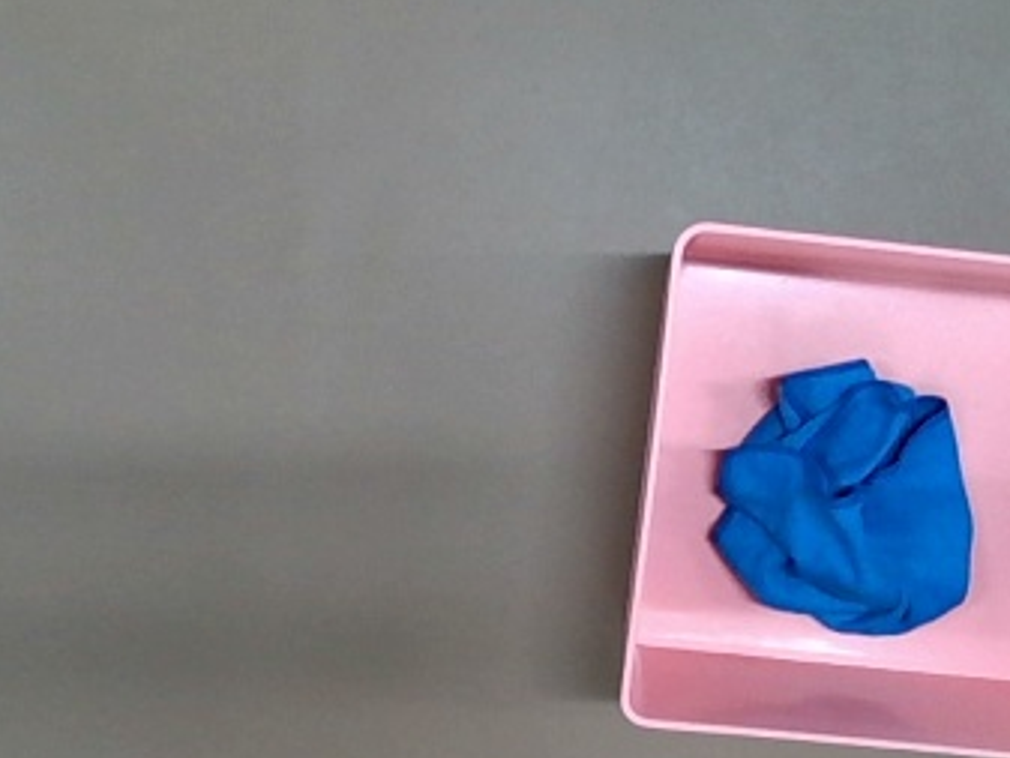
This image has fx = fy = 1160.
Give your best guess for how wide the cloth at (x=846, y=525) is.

13.4 cm

